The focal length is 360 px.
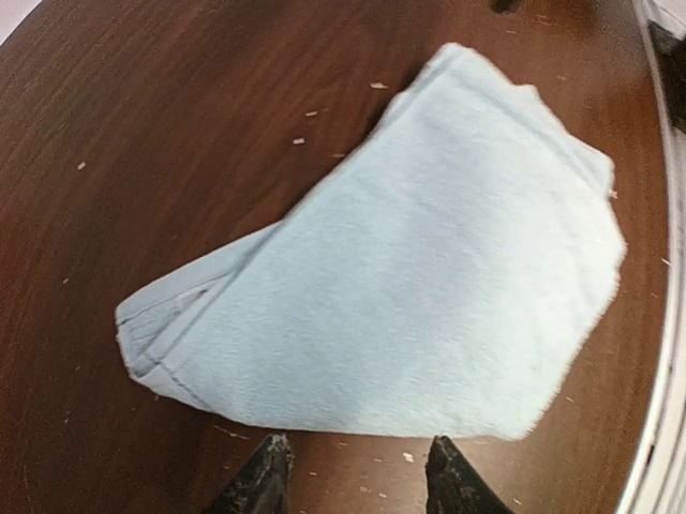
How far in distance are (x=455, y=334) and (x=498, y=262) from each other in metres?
0.04

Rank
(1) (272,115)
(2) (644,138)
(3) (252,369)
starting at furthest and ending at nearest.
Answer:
(2) (644,138), (1) (272,115), (3) (252,369)

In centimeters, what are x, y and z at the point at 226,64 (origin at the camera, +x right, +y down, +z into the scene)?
(-8.7, -14.1, 21.3)

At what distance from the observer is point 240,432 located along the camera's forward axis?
0.16 m

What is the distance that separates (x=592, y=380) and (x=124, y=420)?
0.870 feet

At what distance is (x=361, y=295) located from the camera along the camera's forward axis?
16.2 centimetres

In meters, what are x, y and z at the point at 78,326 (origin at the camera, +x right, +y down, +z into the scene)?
(-0.157, 0.033, 0.165)

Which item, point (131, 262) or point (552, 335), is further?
point (131, 262)

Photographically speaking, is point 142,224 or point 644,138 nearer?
point 142,224

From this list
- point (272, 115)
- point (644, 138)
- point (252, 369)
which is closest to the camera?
point (252, 369)

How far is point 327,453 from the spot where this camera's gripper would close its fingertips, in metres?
0.08

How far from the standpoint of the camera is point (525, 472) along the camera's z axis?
0.16 metres

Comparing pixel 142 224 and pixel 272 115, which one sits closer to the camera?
pixel 142 224

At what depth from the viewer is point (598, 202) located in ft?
0.57

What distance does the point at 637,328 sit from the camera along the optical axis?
18.4 centimetres

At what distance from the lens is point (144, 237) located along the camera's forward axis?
180 mm

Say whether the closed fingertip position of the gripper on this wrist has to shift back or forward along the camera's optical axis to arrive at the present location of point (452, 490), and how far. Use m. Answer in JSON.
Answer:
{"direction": "back", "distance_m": 0.027}

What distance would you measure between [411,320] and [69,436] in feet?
0.67

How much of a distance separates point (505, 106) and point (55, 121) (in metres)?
0.32

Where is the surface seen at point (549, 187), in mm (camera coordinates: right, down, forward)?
(105, -43, 170)

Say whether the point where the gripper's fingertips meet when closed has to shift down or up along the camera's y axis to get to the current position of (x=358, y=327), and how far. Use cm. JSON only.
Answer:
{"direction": "up", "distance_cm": 2.7}

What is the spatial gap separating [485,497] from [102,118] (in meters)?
0.29

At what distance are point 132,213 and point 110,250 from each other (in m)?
0.03

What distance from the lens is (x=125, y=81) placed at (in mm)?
207

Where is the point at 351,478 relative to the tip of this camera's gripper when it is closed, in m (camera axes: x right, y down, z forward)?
(-0.002, 0.050, 0.064)

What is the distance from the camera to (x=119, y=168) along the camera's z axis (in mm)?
190

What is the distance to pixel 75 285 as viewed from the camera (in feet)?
0.56
